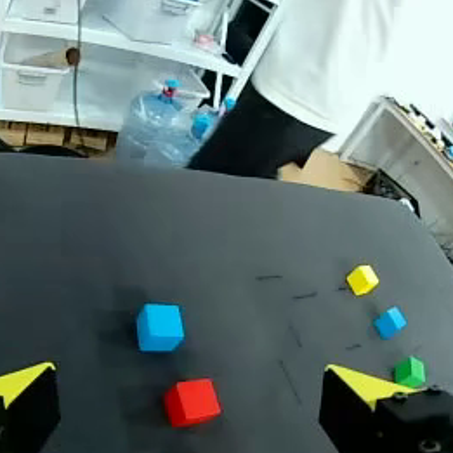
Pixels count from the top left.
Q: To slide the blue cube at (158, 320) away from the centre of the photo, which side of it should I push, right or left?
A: right
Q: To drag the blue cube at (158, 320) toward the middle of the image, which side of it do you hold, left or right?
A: right
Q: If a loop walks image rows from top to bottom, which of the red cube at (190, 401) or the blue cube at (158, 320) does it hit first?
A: the blue cube
